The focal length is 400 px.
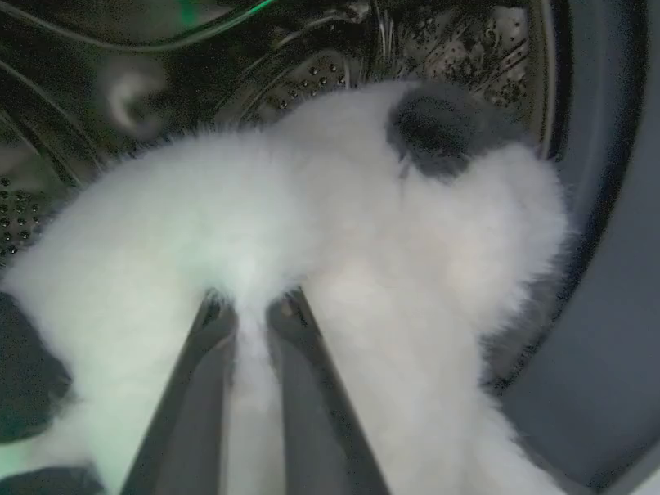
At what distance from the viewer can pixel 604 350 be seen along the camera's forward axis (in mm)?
166

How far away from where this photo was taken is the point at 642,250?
0.156 m

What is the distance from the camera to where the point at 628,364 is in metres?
0.160

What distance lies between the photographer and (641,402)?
6.15 inches

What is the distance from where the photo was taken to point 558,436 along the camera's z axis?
17.6 centimetres

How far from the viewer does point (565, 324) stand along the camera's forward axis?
17.7cm

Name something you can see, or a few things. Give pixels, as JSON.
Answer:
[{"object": "plush laundry", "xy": [303, 197]}, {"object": "panda", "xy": [254, 205]}]

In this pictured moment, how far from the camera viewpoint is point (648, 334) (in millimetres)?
154
